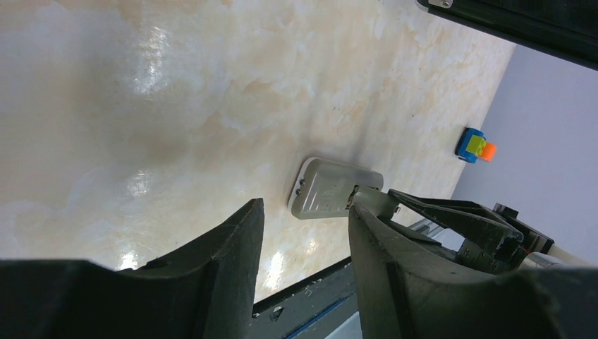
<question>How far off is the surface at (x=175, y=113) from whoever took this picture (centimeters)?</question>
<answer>14.5</answer>
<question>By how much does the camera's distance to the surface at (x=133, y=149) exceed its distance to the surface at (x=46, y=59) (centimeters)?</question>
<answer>3.3</answer>
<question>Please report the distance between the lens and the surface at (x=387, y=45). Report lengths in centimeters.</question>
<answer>26.2</answer>
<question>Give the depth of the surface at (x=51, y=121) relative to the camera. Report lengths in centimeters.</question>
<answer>11.1</answer>
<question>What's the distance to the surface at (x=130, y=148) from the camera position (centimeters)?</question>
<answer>13.6</answer>
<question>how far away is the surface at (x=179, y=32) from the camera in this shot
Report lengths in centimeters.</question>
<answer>13.2</answer>
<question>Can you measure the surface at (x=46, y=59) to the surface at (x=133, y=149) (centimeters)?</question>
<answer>4.5</answer>
